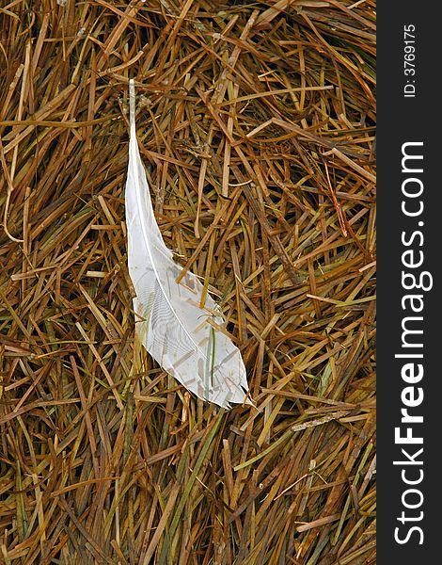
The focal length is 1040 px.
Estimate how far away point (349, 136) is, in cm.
49.1
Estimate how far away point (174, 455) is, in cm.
47.5
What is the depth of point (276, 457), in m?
0.479
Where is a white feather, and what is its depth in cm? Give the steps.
Location: (174, 303)
Endpoints: (132, 80), (219, 405)
Size in pixels = √((219 − 132)² + (405 − 80)²) = 336 px
Physical size ≈ 15.5 cm
Depth = focal length × physical size / size in pixels = 1040 × 15.5 / 336 = 48.0 cm
